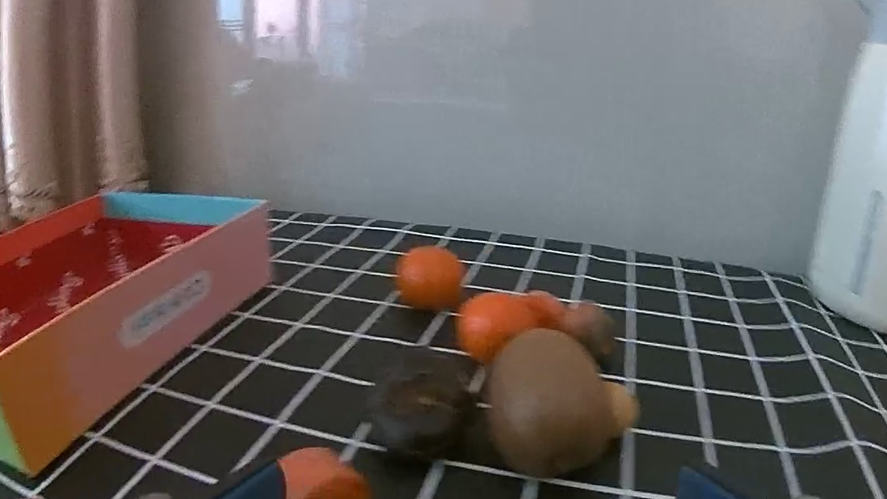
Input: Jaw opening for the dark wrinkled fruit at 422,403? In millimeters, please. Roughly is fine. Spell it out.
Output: forty-one millimetres
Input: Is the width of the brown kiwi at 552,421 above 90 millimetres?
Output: no
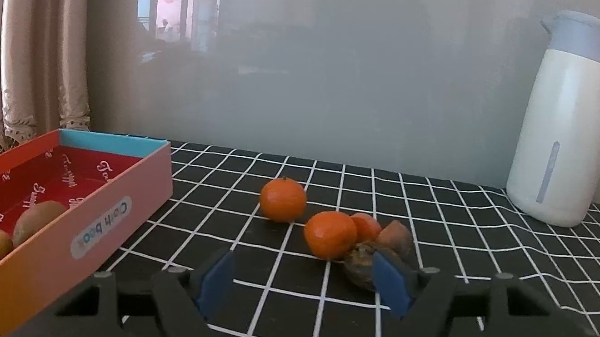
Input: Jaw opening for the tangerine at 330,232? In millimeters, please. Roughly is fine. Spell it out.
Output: thirty-nine millimetres
